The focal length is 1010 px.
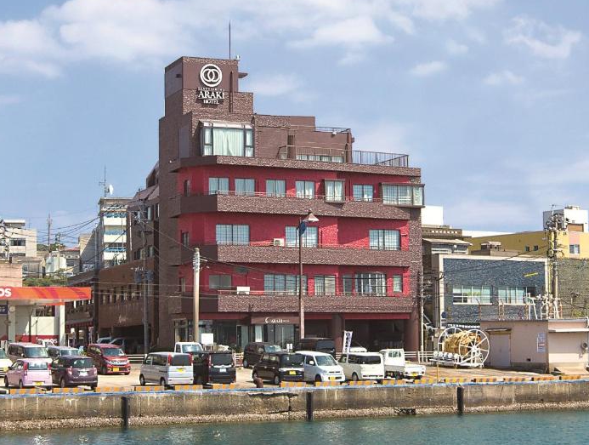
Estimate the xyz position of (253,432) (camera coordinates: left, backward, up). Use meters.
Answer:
(2.15, -53.03, -11.04)

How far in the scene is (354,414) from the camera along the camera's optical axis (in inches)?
2325

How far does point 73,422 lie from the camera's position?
52571mm

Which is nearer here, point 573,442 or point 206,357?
point 573,442

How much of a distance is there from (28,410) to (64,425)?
206 cm

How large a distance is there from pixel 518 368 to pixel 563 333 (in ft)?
15.3

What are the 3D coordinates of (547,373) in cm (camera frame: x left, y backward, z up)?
(-1917, -7686, -1146)

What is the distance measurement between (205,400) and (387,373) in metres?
16.0

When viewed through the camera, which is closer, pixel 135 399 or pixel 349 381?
pixel 135 399

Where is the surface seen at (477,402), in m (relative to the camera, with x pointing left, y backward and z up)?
(-11.34, -62.92, -11.14)

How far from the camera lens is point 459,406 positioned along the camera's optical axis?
62240mm

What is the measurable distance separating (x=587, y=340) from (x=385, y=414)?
26.0 m

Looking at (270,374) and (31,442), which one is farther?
(270,374)

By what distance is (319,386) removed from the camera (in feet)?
195

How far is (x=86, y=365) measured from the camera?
58251 millimetres

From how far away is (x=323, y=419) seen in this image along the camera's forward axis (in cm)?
5813

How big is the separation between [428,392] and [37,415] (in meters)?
23.5

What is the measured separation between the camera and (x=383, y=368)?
65.5 metres

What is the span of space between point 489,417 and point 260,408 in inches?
571

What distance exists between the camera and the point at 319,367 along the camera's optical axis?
61420 millimetres

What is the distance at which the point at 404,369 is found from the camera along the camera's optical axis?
66.5 m
